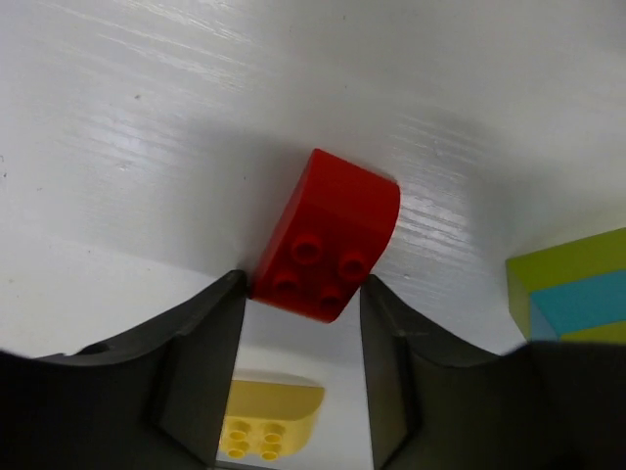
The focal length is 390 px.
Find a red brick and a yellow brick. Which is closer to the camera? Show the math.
Red brick: at (327, 239), depth ≈ 11.8 cm
Yellow brick: at (269, 417), depth ≈ 17.4 cm
Depths: 11.8 < 17.4
Answer: red brick
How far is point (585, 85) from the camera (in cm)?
11.2
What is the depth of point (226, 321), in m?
0.12
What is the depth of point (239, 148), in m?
0.12
